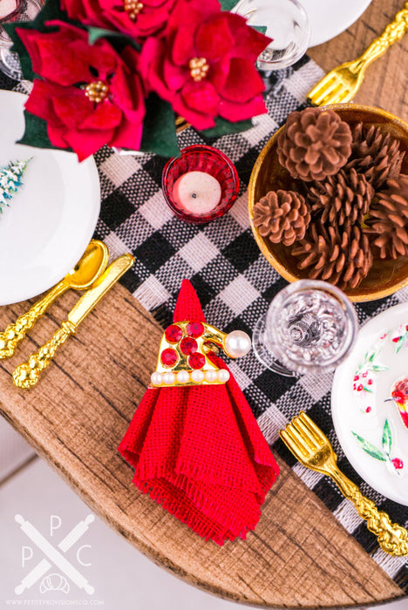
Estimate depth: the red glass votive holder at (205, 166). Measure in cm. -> 7.8 cm
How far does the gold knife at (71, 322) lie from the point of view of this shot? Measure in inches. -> 3.0 in
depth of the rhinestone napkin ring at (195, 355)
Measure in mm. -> 73 mm
